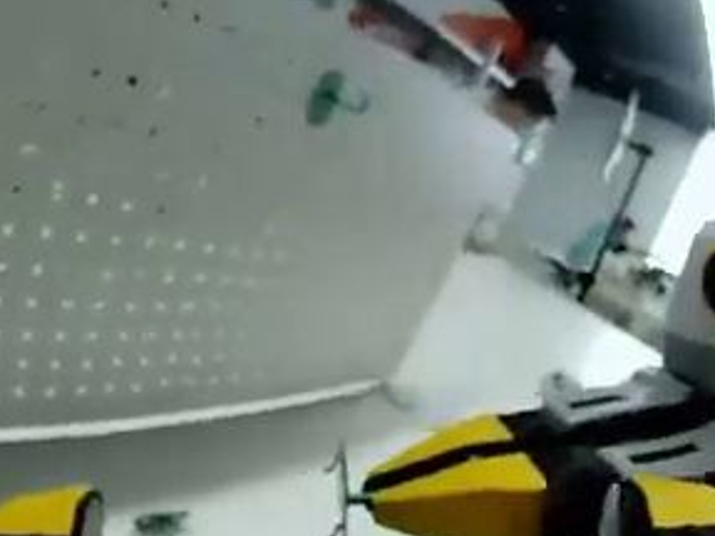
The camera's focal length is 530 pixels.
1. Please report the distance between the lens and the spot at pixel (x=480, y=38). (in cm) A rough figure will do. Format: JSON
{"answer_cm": 425}
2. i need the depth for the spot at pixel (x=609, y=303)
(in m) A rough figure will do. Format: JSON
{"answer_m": 3.46}
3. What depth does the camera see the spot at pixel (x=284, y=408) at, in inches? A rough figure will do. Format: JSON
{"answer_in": 22}
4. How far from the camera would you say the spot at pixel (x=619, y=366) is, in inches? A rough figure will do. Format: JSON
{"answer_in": 52}
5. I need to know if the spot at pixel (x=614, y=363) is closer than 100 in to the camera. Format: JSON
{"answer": true}
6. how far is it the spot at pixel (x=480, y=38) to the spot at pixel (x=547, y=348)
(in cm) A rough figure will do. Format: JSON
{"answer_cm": 383}
